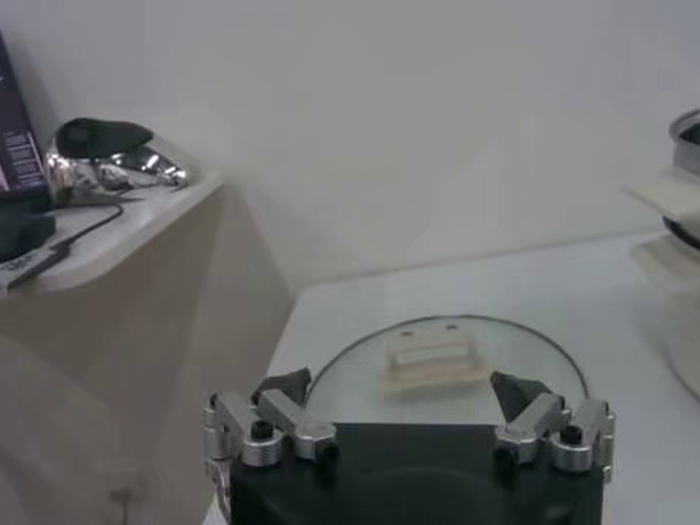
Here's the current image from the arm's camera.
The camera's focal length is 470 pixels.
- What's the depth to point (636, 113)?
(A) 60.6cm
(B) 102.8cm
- A
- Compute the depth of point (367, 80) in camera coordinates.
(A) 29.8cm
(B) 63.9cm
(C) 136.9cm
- B
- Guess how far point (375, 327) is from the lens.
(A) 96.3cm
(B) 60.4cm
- B
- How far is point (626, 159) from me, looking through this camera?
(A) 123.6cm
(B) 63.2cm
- B
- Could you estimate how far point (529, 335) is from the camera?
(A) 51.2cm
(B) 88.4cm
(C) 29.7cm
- A
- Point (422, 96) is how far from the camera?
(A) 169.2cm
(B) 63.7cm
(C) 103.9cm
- B
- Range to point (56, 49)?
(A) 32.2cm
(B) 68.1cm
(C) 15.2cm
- B
